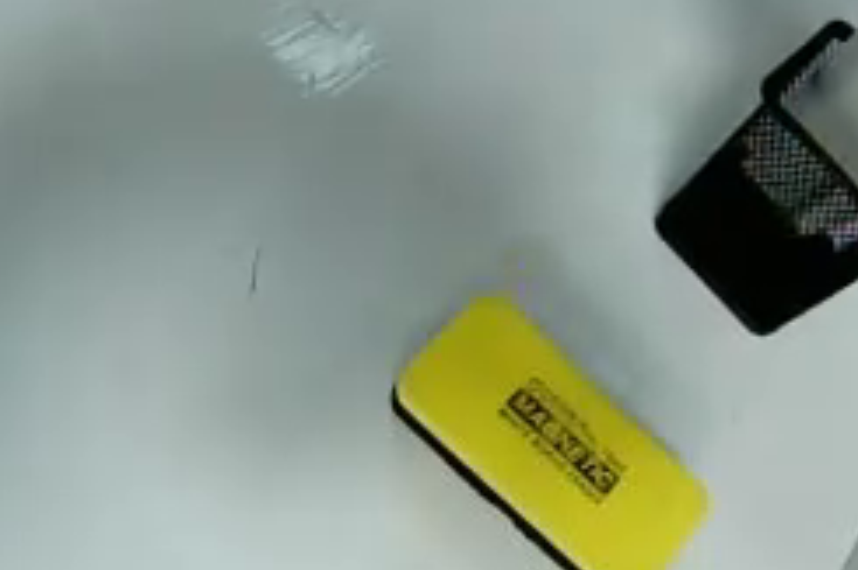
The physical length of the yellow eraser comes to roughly 11 cm.
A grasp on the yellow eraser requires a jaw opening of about 5 cm.
